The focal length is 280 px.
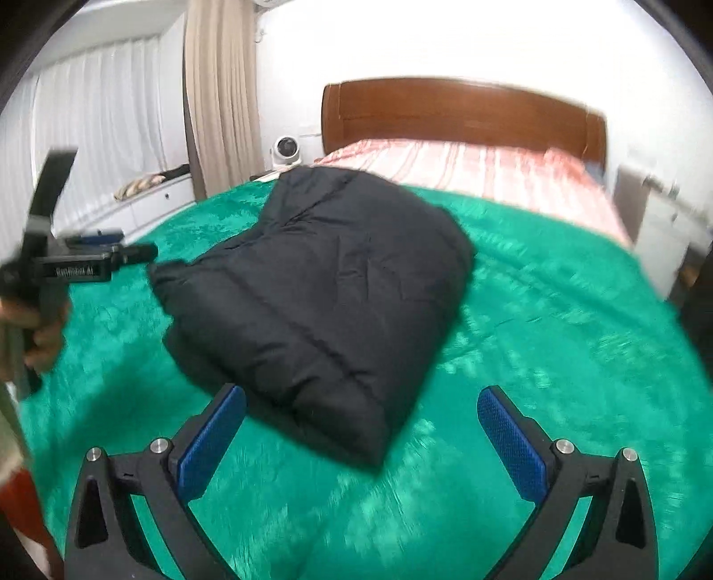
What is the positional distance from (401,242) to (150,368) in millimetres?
315

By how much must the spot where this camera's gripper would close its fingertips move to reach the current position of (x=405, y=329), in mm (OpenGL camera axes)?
(34, 19, -79)

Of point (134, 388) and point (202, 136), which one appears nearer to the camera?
point (134, 388)

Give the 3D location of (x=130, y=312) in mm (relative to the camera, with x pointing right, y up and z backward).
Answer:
(-372, -11, -333)

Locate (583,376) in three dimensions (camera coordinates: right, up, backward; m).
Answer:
(0.257, -0.081, -0.231)

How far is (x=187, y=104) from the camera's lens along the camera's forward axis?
3.921 ft

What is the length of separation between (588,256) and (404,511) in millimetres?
673

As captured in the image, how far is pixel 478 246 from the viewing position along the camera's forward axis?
49.1 centimetres

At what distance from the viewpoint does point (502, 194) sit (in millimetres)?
880

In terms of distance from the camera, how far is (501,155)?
1070 mm

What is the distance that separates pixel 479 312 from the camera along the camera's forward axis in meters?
0.330

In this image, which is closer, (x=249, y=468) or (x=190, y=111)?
(x=249, y=468)

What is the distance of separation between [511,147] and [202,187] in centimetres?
203.6

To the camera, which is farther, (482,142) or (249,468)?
(482,142)

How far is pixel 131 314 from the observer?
0.329m

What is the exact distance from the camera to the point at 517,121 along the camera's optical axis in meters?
1.025

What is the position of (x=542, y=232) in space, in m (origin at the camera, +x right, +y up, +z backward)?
(0.474, 0.190, -0.584)

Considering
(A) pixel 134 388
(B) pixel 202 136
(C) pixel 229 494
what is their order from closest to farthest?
(C) pixel 229 494 < (A) pixel 134 388 < (B) pixel 202 136

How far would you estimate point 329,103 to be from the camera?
1.426 metres

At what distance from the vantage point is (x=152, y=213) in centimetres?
144.1

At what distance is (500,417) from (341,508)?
0.141 m

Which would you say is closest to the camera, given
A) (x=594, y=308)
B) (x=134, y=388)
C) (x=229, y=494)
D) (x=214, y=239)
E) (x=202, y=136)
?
(x=229, y=494)

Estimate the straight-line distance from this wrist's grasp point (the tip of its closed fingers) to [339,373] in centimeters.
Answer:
4.7

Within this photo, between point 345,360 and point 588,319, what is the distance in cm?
38.0

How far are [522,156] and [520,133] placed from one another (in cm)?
16.5

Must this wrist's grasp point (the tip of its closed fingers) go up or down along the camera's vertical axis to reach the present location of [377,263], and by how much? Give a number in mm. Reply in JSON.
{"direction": "up", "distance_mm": 72}

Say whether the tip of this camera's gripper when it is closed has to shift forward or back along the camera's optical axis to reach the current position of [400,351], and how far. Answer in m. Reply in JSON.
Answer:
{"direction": "forward", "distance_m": 0.070}
